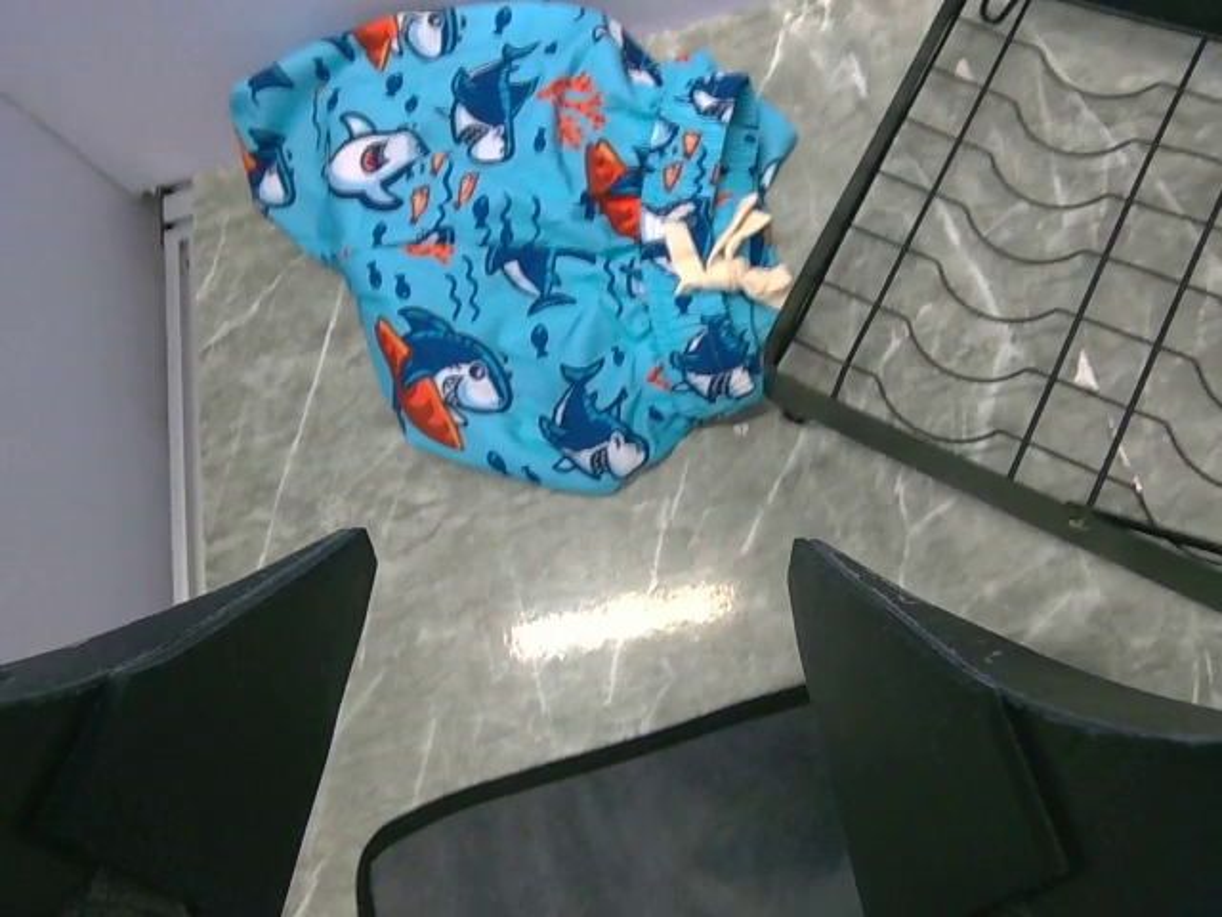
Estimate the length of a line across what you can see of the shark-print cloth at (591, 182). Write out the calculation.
Actual size ≈ 25.2 cm
Opposite edges: (365, 326), (747, 84)
Size in the image = √((747 - 365)² + (326 - 84)²) = 452 px
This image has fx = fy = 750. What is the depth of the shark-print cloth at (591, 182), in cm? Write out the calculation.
Distance = focal length · actual size / size in the image = 750 · 25.2 / 452 = 41.8 cm
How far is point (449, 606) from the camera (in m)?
0.41
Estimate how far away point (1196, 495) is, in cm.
35.7
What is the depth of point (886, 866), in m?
0.10
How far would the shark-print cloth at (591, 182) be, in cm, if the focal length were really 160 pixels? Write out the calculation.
Distance = focal length · actual size / size in the image = 160 · 25.2 / 452 = 8.9 cm
